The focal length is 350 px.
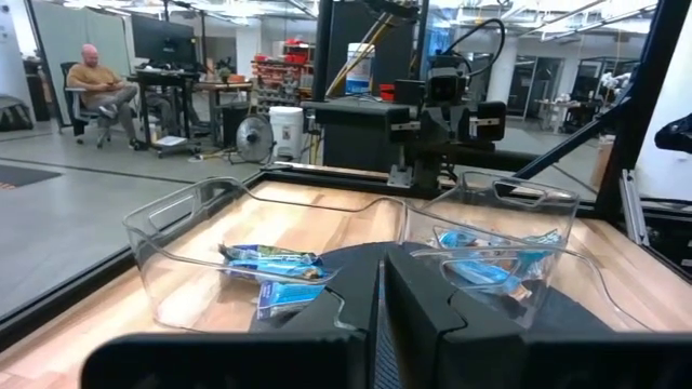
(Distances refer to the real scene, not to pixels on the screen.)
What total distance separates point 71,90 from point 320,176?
395.5cm

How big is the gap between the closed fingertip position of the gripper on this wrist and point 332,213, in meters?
0.468

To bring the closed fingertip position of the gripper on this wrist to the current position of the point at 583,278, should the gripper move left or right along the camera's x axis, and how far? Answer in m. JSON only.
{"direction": "right", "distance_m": 0.295}

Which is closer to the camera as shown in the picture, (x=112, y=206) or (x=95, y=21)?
(x=112, y=206)

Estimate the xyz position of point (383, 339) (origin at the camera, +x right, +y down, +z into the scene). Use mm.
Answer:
(28, 115, 284)

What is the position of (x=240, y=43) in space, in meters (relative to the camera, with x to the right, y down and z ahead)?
(-1.238, -1.760, 3.969)

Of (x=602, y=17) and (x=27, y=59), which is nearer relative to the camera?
(x=602, y=17)

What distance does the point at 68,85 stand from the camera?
11.168 feet

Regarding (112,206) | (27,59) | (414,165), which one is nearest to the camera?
(414,165)

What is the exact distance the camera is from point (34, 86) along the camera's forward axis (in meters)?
3.753

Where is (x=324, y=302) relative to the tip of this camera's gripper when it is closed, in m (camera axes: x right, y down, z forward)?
(-0.015, 0.001, -0.041)

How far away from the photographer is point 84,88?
3.442 metres

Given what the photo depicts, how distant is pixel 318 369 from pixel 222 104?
13.813 feet

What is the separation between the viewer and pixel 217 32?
3.921m

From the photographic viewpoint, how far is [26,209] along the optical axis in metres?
2.342

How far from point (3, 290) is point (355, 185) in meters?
1.873

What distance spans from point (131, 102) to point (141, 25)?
814mm

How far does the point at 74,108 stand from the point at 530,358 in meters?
4.632

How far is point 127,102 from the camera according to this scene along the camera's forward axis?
368.0 centimetres

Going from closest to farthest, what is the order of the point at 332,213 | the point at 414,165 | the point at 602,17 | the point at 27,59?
the point at 332,213 → the point at 414,165 → the point at 602,17 → the point at 27,59

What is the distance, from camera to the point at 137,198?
2.591m

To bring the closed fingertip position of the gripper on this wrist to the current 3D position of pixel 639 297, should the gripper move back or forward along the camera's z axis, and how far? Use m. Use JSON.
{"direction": "forward", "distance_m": 0.313}

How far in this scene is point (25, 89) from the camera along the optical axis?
3706 mm

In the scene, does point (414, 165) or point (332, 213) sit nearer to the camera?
point (332, 213)

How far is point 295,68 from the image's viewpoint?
3.679 meters

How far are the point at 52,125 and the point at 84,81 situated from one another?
1.178 m

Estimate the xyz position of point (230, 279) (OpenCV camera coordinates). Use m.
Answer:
(-0.124, 0.085, 0.366)
